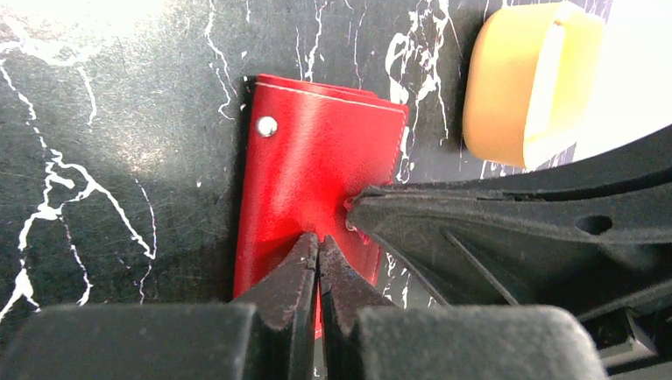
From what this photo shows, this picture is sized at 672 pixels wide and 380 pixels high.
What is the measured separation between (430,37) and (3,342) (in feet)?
0.70

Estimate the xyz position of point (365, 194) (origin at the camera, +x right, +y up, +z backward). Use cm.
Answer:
(1.2, -0.2, -15.0)

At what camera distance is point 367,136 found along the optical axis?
0.500 ft

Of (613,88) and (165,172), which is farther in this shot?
(613,88)

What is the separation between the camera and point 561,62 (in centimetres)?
34.8

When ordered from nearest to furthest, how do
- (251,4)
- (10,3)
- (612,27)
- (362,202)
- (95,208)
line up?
(10,3), (95,208), (251,4), (362,202), (612,27)

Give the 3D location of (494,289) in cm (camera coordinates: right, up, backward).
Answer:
(6.0, -3.8, -14.5)

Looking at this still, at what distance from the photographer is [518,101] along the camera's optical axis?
220mm

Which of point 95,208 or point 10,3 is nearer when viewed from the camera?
point 10,3

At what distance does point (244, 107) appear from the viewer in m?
0.13

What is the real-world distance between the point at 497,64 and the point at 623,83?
49.3 cm

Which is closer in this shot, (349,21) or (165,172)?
(165,172)

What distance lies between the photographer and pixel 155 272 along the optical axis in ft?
0.38

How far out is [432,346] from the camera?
3.1 cm

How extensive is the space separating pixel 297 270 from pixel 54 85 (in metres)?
0.07

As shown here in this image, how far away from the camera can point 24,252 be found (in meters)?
0.09

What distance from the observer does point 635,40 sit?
0.56m

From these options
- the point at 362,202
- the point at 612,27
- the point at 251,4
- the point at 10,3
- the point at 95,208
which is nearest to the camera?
the point at 10,3

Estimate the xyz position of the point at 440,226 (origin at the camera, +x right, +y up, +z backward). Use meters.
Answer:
(0.038, -0.013, -0.140)

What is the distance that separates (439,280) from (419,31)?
124 millimetres

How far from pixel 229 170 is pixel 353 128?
4.9 centimetres

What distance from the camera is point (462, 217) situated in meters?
0.13
